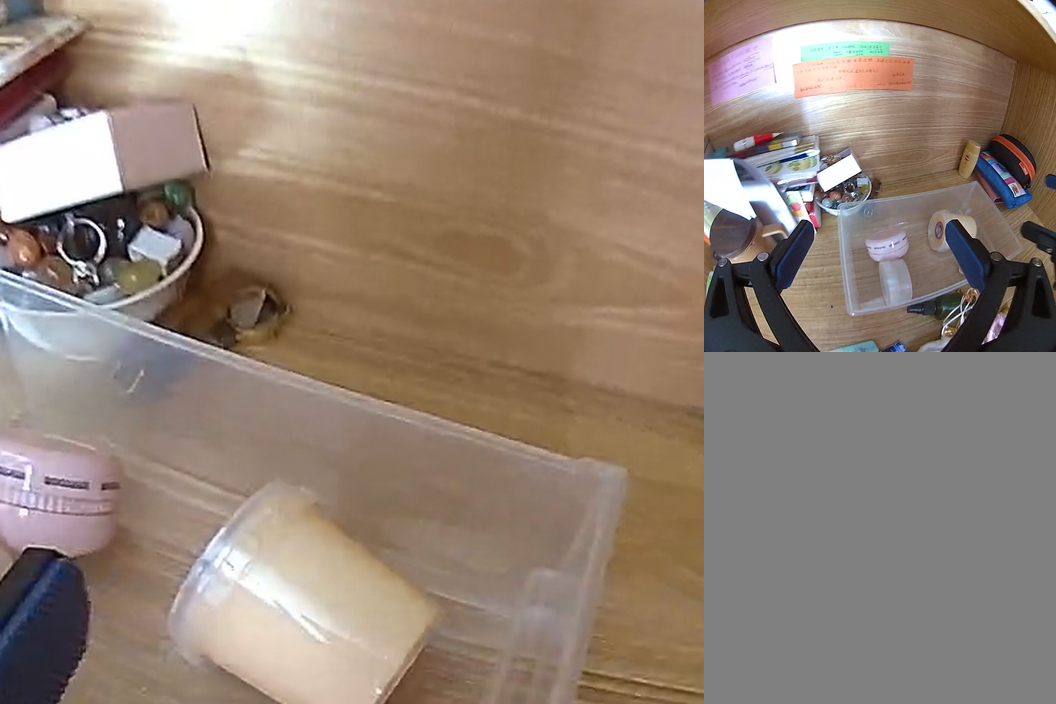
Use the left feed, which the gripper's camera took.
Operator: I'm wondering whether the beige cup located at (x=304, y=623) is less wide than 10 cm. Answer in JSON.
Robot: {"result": true}
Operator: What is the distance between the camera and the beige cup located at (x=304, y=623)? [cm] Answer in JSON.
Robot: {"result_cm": 22.0}
